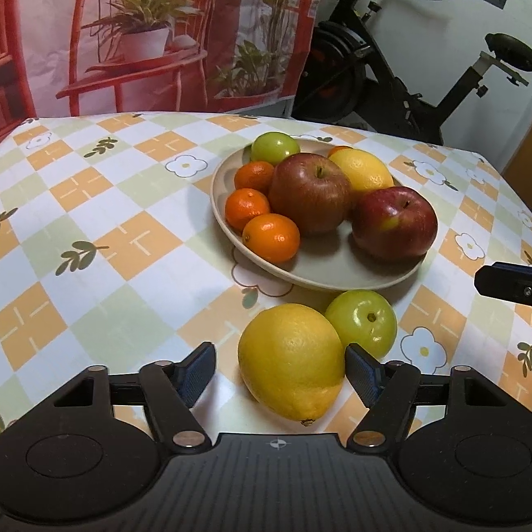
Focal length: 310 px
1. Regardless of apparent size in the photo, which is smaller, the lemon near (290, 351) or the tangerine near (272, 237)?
tangerine
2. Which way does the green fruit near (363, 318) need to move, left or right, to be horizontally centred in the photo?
left
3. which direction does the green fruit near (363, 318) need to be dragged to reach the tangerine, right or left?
left
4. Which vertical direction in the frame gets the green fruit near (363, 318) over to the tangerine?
up
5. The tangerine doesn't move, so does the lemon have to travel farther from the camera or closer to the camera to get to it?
farther
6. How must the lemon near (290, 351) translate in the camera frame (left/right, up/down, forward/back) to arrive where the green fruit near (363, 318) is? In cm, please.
right by 4.4, up by 1.0, forward by 3.3
